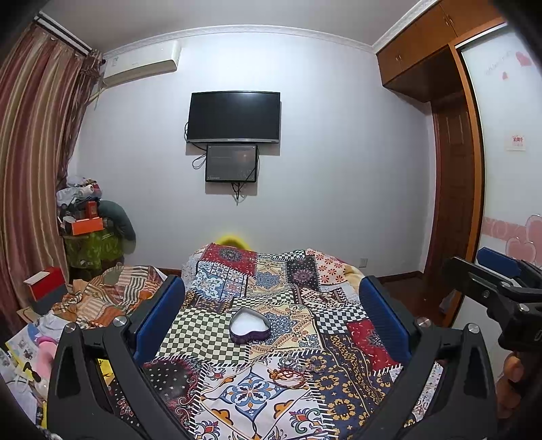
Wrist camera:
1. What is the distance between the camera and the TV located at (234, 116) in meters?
The TV located at (234, 116) sits about 1.48 metres away.
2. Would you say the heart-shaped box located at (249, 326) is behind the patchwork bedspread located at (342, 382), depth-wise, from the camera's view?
yes
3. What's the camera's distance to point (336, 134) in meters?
Roughly 1.64 metres.
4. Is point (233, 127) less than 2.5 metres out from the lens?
yes
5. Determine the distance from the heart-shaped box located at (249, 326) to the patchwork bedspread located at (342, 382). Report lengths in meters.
Straight line: 0.28 metres.
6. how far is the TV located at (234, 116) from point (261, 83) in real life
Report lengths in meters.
Close to 0.42 metres.
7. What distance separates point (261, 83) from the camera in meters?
I'd say 1.52 metres.
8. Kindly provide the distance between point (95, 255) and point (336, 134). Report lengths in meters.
Roughly 2.21 metres.
